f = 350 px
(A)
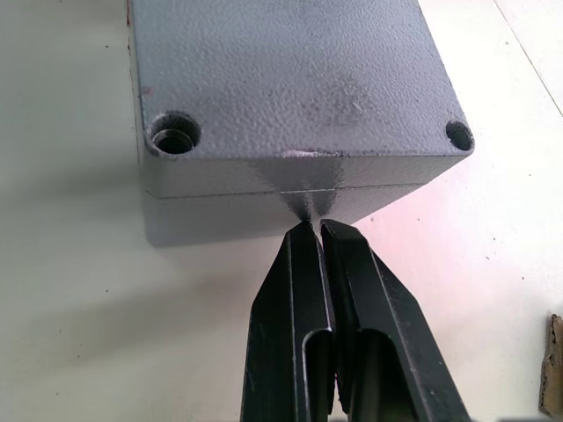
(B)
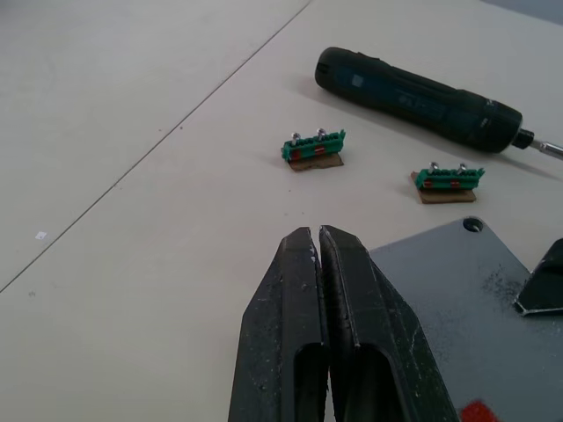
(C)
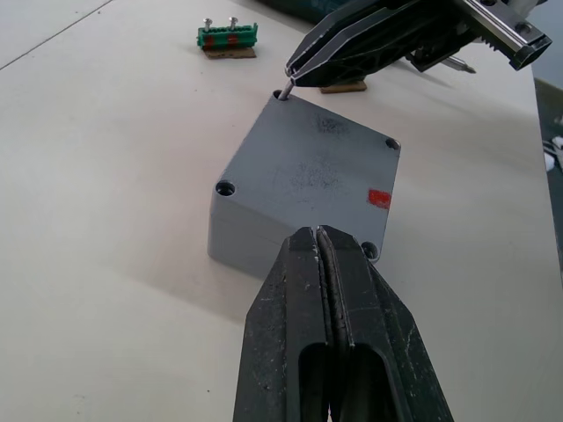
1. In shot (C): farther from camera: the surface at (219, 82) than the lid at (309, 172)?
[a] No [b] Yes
[b]
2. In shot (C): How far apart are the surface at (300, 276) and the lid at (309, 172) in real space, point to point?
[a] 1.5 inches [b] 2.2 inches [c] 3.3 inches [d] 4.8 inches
[c]
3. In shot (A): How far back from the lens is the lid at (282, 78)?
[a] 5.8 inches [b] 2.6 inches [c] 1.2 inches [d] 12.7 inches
[b]
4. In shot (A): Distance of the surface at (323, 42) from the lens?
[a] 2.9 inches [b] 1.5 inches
[a]
